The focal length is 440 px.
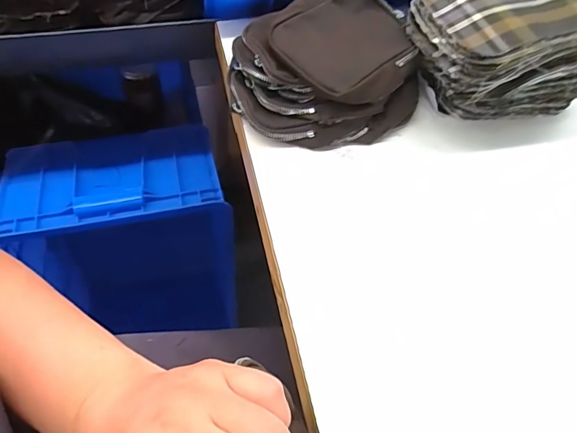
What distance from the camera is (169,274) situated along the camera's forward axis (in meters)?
0.71

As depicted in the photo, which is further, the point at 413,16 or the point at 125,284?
the point at 125,284

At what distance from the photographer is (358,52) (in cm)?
43.2

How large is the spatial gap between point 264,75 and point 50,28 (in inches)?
10.99

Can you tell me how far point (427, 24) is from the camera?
43.5 centimetres

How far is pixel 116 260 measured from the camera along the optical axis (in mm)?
674

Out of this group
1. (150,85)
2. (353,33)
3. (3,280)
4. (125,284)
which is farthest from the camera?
(150,85)

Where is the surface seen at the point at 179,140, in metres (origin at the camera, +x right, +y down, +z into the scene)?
(-0.190, -0.131, 0.737)

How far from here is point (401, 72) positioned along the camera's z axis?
435mm

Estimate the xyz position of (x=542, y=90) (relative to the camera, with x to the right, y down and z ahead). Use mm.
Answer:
(249, -125, 453)

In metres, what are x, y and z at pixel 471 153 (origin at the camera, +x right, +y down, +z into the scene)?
(0.186, -0.066, 0.466)

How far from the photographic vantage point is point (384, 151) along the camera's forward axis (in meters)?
0.45

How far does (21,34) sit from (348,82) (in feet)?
1.28

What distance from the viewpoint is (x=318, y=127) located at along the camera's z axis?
424 millimetres

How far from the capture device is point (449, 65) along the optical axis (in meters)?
0.42

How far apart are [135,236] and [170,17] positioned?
321 mm

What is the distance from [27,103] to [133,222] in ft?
1.21

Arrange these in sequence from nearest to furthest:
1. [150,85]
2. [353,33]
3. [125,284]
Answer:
[353,33] → [125,284] → [150,85]

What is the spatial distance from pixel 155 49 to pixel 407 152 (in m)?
0.37

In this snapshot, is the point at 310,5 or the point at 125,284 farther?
the point at 125,284

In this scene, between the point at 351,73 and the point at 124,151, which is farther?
the point at 124,151

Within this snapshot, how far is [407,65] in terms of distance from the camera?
1.438 feet

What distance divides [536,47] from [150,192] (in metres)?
0.51
